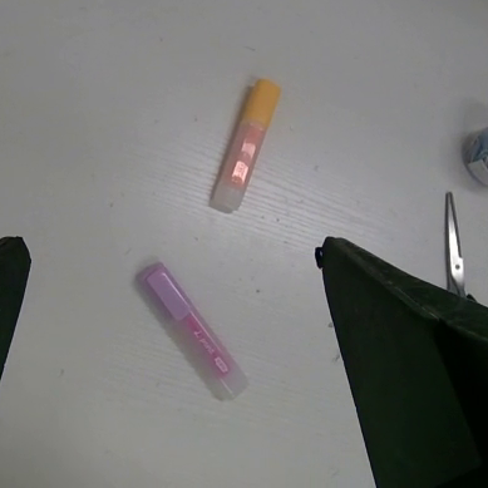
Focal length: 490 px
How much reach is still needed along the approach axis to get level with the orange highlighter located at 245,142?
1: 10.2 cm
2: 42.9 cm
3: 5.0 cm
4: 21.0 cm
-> 4
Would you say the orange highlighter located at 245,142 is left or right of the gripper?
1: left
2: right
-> 2
